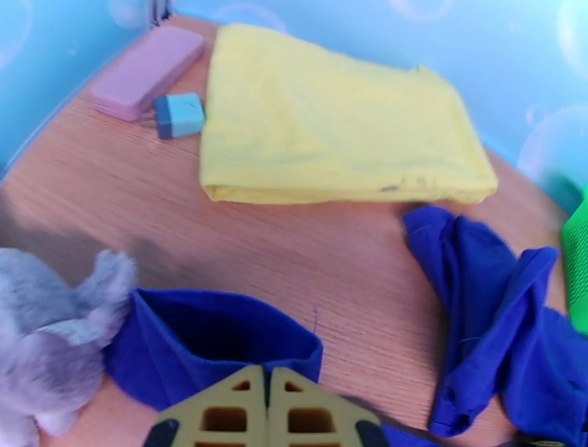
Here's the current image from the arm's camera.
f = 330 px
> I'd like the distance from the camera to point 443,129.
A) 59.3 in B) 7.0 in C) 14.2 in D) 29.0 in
C
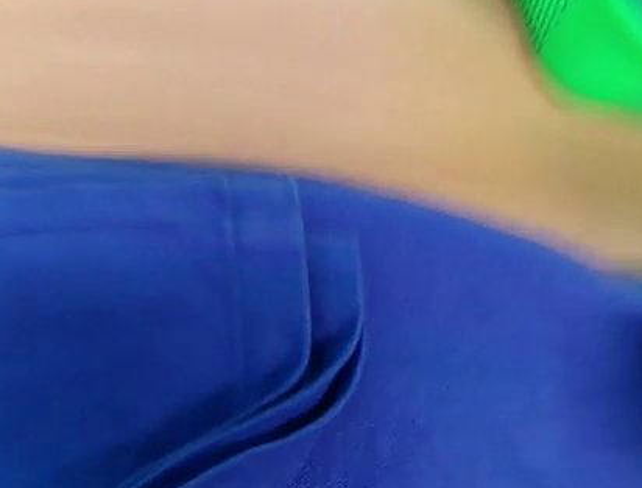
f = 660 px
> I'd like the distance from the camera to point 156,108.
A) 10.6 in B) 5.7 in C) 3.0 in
A
